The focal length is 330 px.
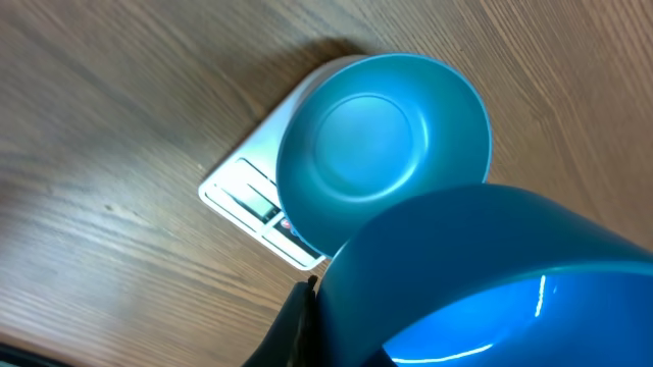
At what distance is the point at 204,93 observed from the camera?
0.29 metres

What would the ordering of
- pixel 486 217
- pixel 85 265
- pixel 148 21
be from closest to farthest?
1. pixel 486 217
2. pixel 148 21
3. pixel 85 265

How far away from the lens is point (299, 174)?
0.28 m

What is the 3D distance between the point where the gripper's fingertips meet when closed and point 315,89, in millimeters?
151

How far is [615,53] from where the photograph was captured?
0.37m

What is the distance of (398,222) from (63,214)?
0.35m

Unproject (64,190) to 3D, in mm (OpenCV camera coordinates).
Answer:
(-239, 5, 298)

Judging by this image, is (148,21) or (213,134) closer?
(148,21)

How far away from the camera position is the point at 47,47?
253mm

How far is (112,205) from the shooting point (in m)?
0.31

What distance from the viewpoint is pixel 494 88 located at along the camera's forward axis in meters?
0.35

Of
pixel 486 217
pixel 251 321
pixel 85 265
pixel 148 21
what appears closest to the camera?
pixel 486 217

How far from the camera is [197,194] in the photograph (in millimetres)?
327

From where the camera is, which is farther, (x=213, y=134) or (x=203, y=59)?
(x=213, y=134)

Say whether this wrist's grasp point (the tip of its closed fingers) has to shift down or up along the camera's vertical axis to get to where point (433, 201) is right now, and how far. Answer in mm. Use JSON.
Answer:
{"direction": "up", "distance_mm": 30}

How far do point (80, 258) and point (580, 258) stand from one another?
1.316 ft

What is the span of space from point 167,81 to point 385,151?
201 millimetres

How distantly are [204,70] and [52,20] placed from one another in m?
0.11

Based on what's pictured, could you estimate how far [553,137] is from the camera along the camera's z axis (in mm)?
396

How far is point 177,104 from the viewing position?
290mm

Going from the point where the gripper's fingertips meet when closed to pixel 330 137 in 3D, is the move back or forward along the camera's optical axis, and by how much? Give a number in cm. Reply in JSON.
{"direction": "forward", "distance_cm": 19.8}

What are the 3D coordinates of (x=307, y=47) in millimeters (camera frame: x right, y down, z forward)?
(-18, -123, 295)

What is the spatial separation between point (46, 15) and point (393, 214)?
309 mm

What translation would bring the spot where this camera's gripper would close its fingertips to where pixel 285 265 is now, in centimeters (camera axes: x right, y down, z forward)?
(-4.8, 6.0, 29.0)

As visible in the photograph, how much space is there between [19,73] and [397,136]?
1.021 feet

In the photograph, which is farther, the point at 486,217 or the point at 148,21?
the point at 148,21

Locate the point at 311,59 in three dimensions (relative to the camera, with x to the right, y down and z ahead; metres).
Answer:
(-0.014, -0.114, 0.300)
